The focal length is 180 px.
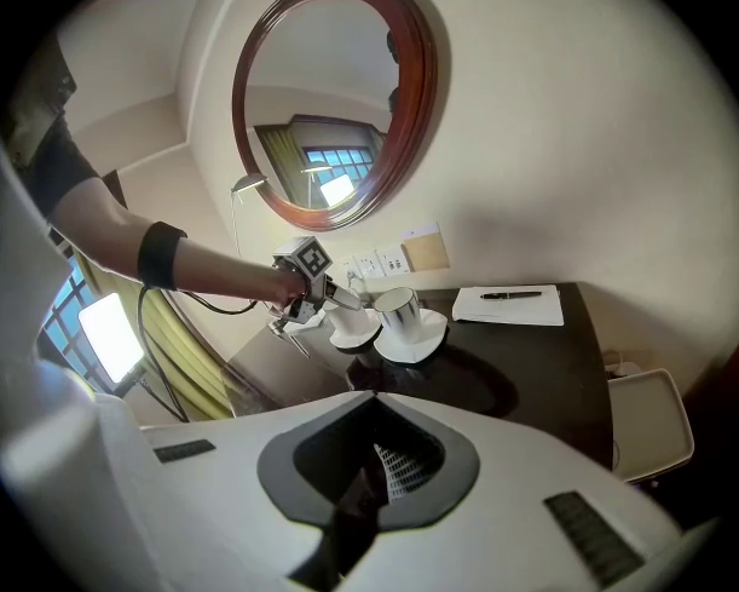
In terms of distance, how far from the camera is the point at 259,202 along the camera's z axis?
0.737 metres

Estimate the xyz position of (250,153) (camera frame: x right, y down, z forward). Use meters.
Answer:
(-0.487, -0.583, 0.560)

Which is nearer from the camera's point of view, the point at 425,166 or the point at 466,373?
the point at 466,373

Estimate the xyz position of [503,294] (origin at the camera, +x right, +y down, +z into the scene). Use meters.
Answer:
(0.276, -0.003, 0.324)

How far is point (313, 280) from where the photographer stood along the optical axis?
12.54 inches

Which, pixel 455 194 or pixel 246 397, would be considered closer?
pixel 455 194

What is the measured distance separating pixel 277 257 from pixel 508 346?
427 mm

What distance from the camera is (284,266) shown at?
0.310 m

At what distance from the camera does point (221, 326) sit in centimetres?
110.2

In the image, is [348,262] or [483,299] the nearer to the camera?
[483,299]

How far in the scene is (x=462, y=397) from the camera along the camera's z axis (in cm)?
21.8

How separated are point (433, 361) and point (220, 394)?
5.413 feet

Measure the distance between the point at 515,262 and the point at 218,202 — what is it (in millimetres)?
1658

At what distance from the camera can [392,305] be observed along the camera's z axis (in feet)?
1.054

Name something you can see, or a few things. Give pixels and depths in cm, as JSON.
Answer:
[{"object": "cup", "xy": [344, 321], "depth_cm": 41.2}]

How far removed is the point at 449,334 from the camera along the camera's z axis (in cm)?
32.6

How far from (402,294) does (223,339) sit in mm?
1392

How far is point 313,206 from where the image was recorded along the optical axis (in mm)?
548
